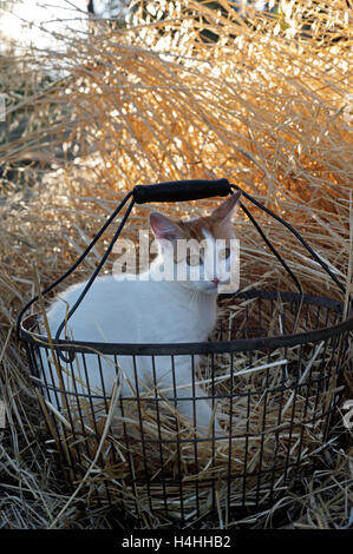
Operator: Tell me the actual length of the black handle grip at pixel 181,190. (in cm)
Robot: 10.4cm.
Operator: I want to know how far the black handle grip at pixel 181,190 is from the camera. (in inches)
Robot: 32.1in.
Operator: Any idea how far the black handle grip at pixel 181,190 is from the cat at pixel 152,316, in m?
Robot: 0.175m.
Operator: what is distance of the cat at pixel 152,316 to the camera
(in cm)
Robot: 91.2cm.
